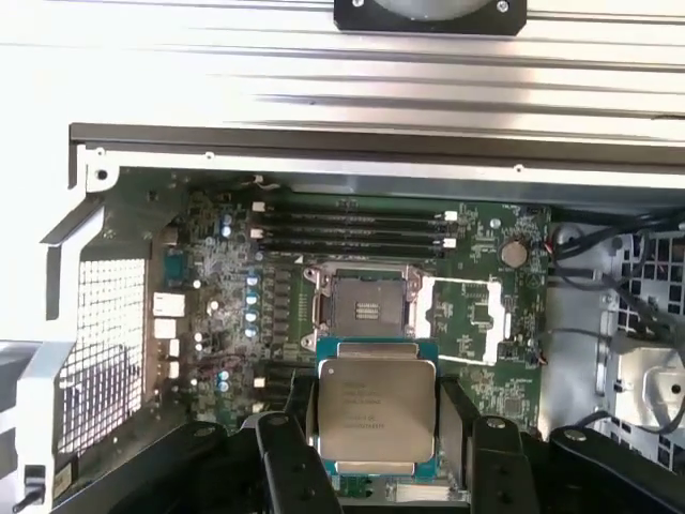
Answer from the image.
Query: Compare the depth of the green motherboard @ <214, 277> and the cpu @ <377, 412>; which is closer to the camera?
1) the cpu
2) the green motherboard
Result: 1)
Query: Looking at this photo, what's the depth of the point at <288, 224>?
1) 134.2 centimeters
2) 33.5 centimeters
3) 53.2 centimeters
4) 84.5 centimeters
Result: 2)
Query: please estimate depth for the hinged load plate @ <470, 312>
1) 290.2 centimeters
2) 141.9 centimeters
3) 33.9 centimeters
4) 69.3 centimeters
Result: 3)
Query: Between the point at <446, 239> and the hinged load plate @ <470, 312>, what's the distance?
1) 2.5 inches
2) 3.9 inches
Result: 1)
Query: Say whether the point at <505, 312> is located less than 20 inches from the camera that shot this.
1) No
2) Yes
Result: 2)
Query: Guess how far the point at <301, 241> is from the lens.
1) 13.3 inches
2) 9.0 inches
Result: 1)
